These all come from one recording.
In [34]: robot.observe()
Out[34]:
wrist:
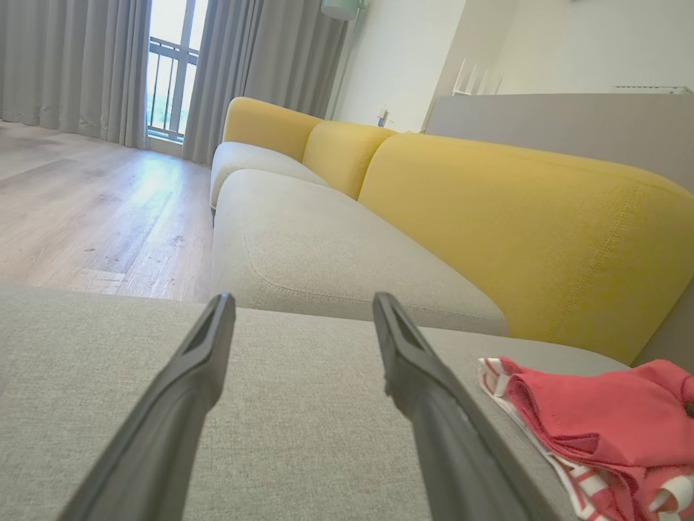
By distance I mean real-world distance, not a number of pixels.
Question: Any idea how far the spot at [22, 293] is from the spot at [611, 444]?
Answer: about 0.49 m

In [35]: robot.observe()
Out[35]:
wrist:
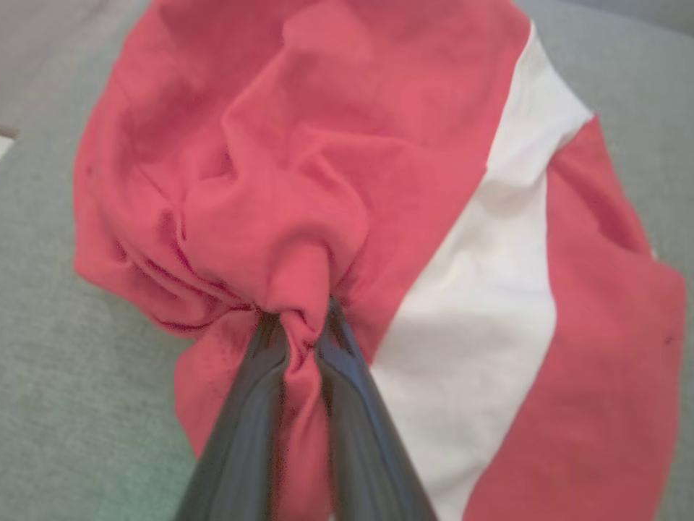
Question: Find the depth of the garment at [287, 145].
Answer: about 0.12 m

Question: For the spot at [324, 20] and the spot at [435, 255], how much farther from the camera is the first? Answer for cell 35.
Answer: about 0.02 m

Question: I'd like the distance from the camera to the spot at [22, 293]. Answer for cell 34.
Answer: about 0.28 m

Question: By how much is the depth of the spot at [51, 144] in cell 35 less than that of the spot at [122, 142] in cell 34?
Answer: 2.85 m

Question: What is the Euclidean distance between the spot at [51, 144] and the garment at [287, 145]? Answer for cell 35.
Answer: about 0.12 m

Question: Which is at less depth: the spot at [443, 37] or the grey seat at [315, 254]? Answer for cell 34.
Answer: the grey seat at [315, 254]

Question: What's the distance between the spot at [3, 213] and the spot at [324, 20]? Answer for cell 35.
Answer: about 0.16 m

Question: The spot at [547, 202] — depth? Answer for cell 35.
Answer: about 0.14 m

